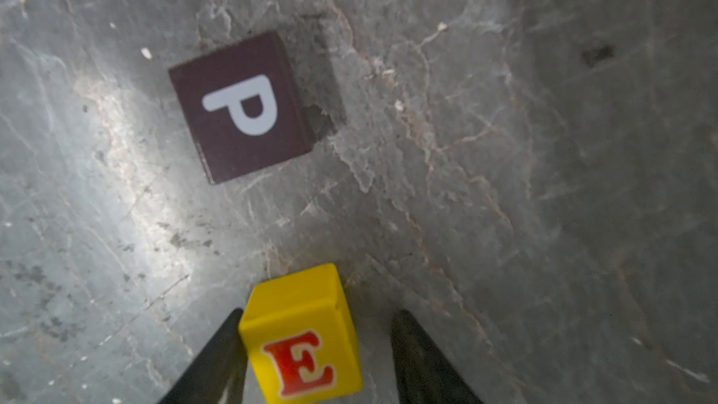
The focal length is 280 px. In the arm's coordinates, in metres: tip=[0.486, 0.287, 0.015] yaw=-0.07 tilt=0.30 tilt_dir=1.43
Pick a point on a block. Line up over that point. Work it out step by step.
Block: pixel (296, 324)
Going straight down, the gripper lands at: (326, 321)
Offset right in the picture ~ -0.008 m
Offset up in the picture ~ 0.013 m
Picture right, in the arm's axes = (cos(yaw), sin(yaw)) = (cos(-0.07), sin(-0.07)) = (0.998, -0.070)
Picture up, in the arm's axes = (-sin(yaw), cos(yaw)) = (0.070, 0.998)
Move = offset right * picture right + offset up * picture up = -0.008 * (0.998, -0.070) + 0.013 * (0.070, 0.998) = (-0.007, 0.014) m
Goal = tip + move = (0.486, 0.287) + (-0.007, 0.014) = (0.479, 0.301) m
Length of the move = sqrt((-0.007)**2 + 0.014**2) = 0.016 m
Already lined up (within 0.02 m)? 0.016 < 0.02, so yes
